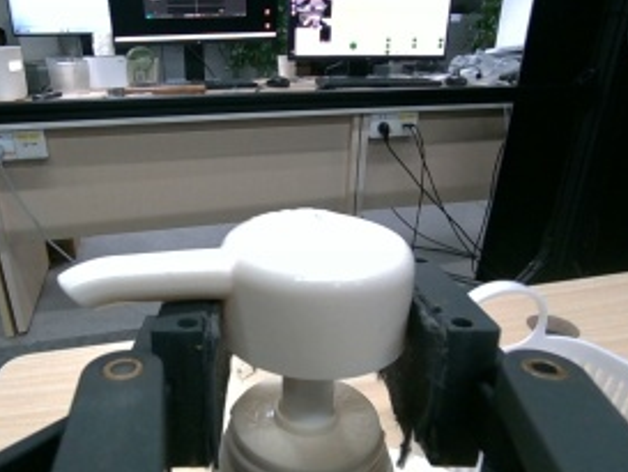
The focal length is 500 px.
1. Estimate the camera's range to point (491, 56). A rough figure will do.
2.1 metres
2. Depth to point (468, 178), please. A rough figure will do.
2.0 metres
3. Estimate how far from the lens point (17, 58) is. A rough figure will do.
1.4 metres
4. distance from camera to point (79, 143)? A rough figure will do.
1.5 metres
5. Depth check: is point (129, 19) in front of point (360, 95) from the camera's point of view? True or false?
False
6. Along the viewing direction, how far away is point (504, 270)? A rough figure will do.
1.6 metres
